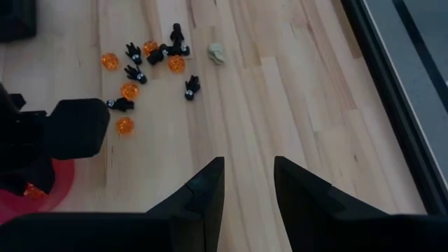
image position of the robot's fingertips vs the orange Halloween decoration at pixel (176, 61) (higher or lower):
Lower.
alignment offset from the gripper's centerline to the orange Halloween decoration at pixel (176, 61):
83mm left, then 27mm up.
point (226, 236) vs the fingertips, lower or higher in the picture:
Lower.
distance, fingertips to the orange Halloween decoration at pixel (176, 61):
263mm.
